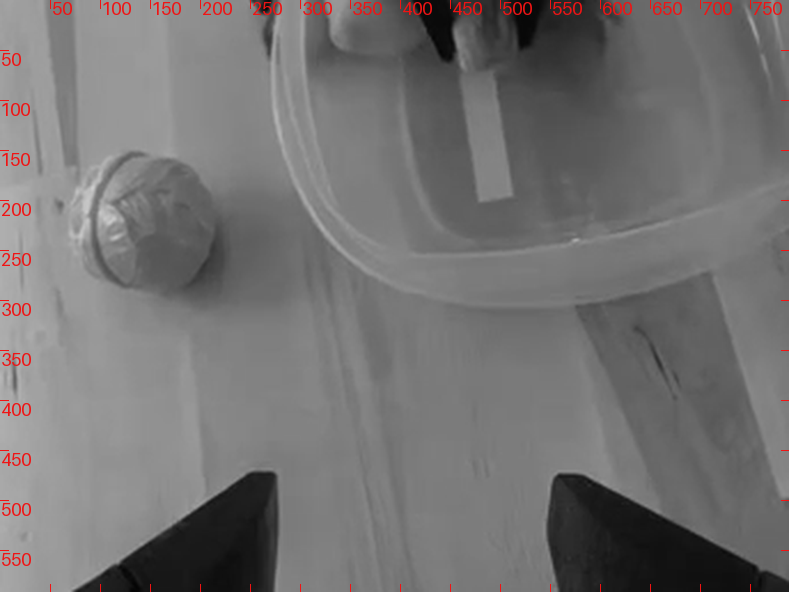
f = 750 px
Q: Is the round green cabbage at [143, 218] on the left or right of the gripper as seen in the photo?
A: left
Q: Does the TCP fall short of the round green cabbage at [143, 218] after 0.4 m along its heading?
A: no
